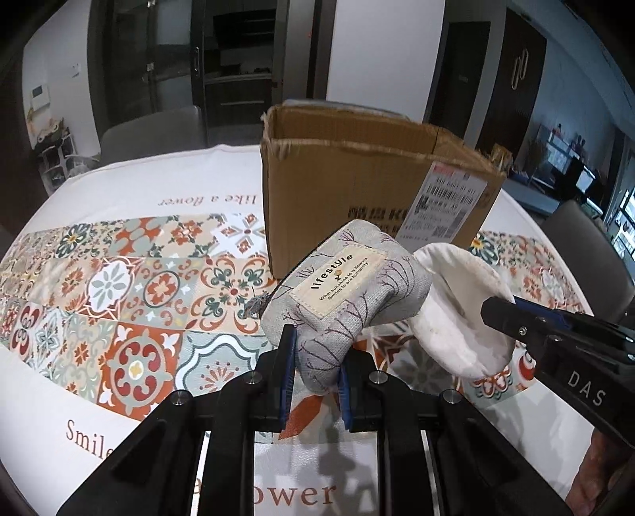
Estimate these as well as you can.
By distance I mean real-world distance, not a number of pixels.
The estimated distance from point (314, 216) to point (241, 122) is 3312 mm.
The camera depth at point (269, 116) is 199 mm.
Comparing point (146, 144) with point (314, 216), the nearer to the camera is point (314, 216).
The z-distance from the camera to point (241, 122) is 2714 mm.
Of point (331, 471) and point (445, 176), nearest the camera position is point (331, 471).
The camera depth at point (245, 327) is 222 mm.
